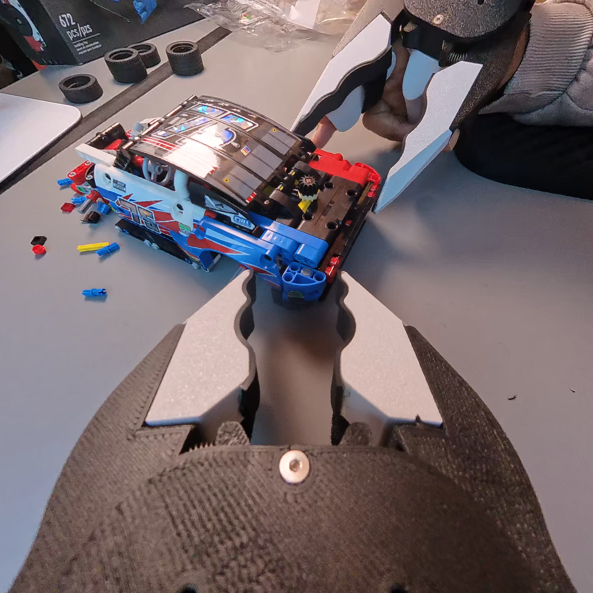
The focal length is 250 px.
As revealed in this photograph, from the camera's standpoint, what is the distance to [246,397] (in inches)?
2.79

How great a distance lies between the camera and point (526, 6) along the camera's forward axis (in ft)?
0.494

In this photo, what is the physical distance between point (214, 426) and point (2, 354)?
7.71 inches

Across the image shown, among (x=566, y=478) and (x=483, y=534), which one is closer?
(x=483, y=534)

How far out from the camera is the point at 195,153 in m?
0.150

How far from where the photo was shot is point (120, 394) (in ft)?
0.222

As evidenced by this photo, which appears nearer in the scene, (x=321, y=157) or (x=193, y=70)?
(x=321, y=157)

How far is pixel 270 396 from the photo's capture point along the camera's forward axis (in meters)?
0.150

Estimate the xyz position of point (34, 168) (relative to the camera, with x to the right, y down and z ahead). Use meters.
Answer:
(-0.264, -0.129, 0.251)

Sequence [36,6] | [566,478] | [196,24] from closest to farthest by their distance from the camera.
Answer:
[566,478], [36,6], [196,24]

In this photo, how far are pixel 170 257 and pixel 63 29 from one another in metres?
0.397

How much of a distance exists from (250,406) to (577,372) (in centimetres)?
20.7

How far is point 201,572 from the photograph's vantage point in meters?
0.038

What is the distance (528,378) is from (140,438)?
20.5cm

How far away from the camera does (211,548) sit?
4.0cm

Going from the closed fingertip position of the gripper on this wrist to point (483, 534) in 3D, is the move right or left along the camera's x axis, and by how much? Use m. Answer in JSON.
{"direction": "right", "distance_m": 0.031}

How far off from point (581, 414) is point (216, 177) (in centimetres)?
25.3

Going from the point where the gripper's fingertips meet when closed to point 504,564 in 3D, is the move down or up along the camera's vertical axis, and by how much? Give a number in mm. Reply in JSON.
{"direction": "down", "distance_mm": 56}

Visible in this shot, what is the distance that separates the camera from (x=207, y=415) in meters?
0.063

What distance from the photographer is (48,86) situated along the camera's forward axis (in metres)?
0.325

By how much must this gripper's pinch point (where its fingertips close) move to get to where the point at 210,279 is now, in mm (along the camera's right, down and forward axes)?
(-65, 2, 36)

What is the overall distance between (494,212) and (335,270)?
17.4 cm

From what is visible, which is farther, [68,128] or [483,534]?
[68,128]

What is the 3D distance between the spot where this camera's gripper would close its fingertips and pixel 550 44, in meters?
0.272

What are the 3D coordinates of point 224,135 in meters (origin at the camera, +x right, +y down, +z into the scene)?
(-0.046, -0.103, 0.160)

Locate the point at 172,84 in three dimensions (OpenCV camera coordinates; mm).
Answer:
(-164, -280, 328)

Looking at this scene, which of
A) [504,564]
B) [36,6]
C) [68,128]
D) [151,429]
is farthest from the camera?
[36,6]
